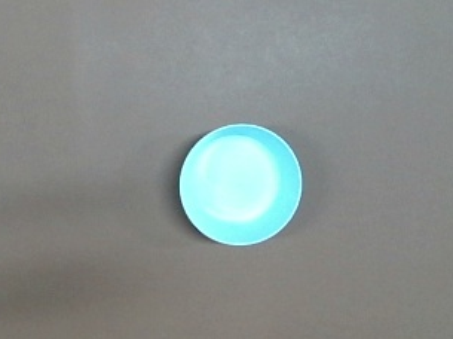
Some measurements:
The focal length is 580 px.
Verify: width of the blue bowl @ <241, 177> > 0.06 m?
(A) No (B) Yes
B

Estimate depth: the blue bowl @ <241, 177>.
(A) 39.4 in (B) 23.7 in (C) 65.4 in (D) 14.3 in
B

